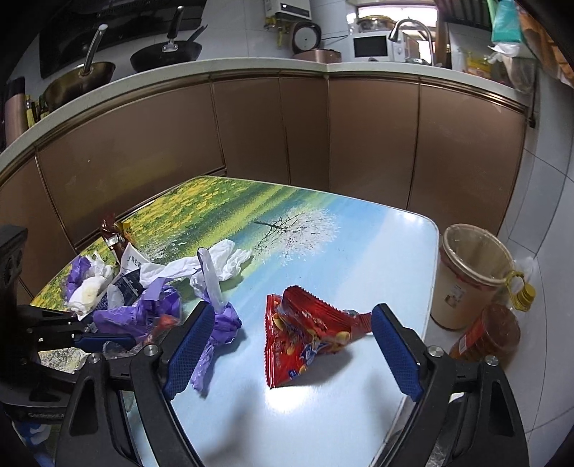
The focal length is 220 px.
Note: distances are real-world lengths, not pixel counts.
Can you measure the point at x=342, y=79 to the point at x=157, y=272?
I'd say 41.7 inches.
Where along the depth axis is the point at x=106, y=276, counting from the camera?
That's 8.6 inches.
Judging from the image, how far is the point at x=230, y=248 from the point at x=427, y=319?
Somewhere around 9.0 inches.
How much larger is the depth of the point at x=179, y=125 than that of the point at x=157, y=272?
Around 12.5 inches deeper.
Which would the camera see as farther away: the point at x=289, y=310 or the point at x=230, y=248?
The point at x=230, y=248, by depth.
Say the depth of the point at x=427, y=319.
Close to 6.8 inches.
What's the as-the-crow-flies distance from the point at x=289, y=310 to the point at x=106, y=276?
Roughly 10.4 inches.
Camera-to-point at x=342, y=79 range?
About 31.4 inches from the camera.
